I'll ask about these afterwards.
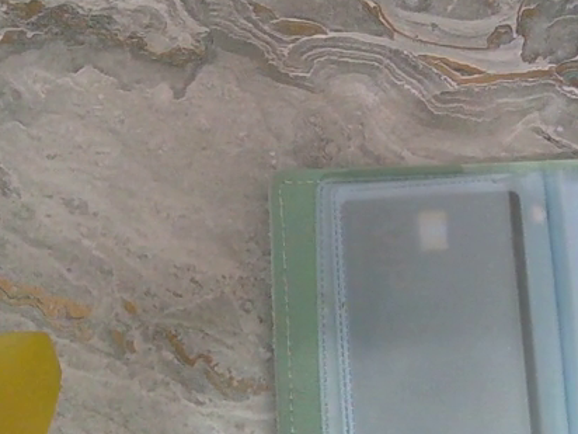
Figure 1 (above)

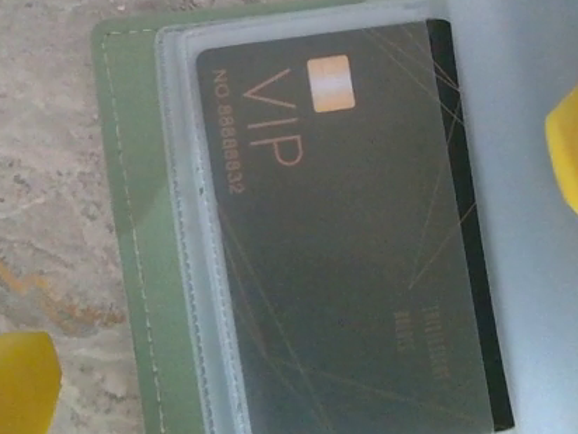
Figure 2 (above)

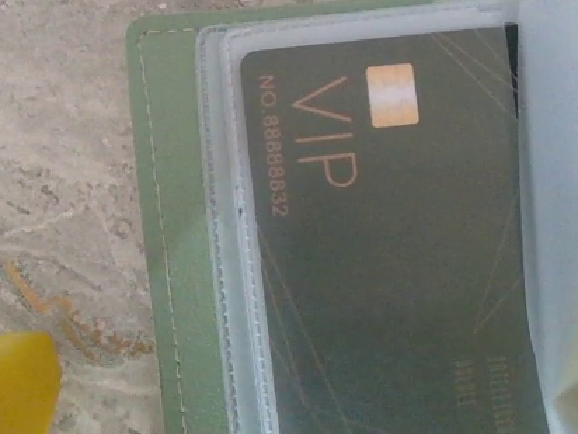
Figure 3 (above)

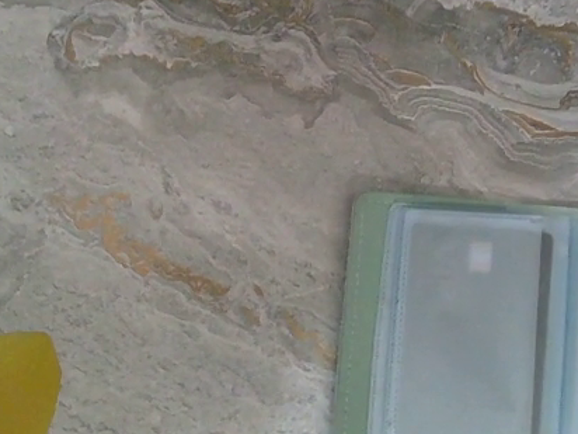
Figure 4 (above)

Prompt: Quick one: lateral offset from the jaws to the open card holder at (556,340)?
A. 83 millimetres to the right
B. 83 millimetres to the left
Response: A. 83 millimetres to the right

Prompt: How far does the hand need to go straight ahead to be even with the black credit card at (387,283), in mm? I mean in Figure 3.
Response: 9 millimetres

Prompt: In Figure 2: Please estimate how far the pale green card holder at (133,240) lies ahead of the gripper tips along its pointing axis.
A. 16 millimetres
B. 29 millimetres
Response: B. 29 millimetres

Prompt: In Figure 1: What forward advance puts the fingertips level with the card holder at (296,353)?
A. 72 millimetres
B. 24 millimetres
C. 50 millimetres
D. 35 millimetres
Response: C. 50 millimetres

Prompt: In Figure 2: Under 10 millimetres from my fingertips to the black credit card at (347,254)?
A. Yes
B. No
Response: B. No

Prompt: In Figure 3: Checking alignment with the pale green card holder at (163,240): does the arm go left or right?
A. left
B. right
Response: A. left

